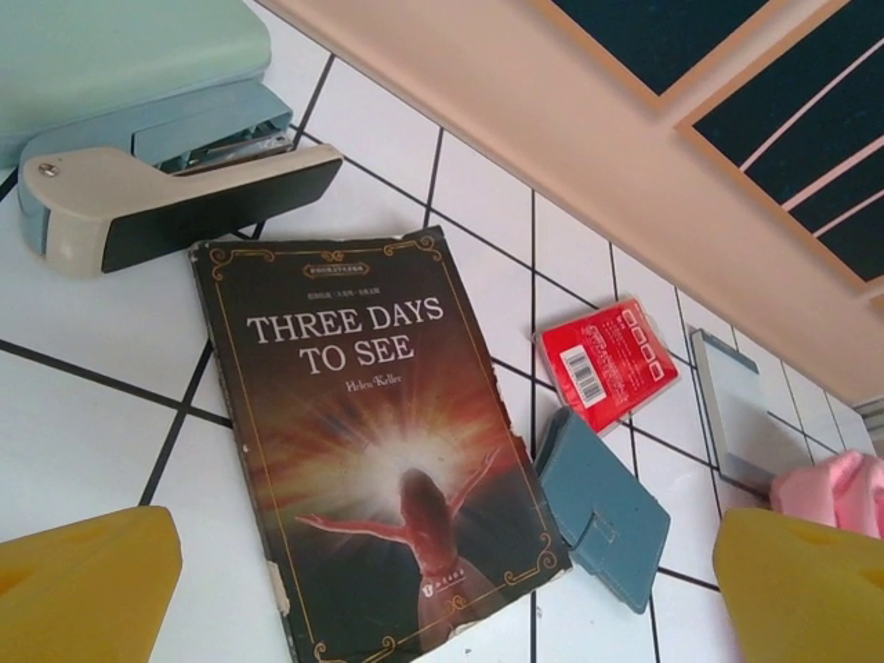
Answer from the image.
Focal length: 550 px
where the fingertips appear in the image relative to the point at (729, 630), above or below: above
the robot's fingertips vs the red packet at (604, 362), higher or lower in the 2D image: lower
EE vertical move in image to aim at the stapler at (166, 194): up
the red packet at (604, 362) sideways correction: right: 121 millimeters
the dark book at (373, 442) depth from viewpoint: 264 millimeters
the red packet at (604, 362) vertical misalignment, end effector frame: down: 129 millimeters
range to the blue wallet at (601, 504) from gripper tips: 262 millimeters
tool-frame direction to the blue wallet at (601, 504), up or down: down
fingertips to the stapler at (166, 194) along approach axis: 159 millimeters
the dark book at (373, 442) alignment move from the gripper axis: left: 34 millimeters and down: 91 millimeters
